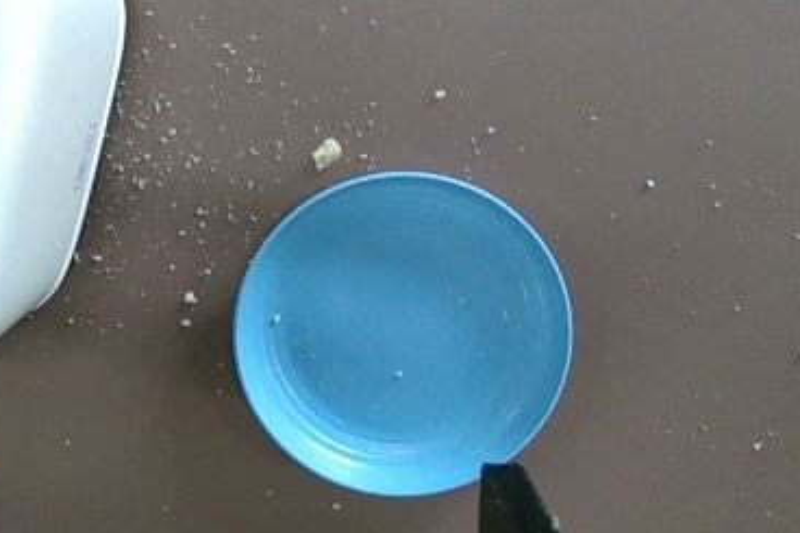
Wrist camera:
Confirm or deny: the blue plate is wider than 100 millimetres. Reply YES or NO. YES
